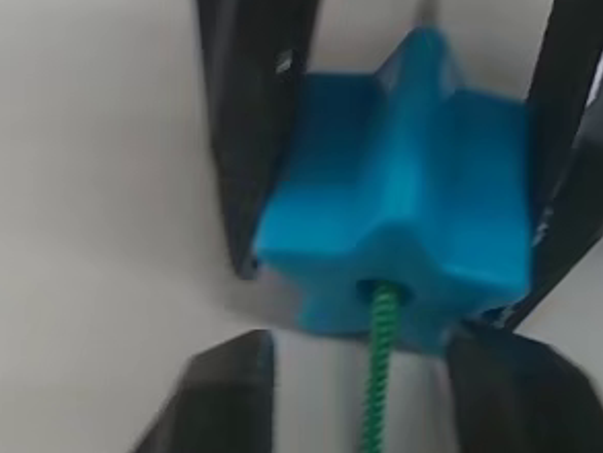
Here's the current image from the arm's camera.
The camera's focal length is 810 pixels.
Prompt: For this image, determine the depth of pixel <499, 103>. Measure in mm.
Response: 103 millimeters

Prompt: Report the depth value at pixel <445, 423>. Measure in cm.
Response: 9.9 centimeters

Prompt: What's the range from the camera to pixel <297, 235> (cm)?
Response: 9.2 centimeters

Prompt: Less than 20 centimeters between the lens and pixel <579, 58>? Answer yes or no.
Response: yes

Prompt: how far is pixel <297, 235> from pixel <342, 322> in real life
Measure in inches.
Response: 0.6 inches

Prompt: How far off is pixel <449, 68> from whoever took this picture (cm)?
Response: 10.0 centimeters

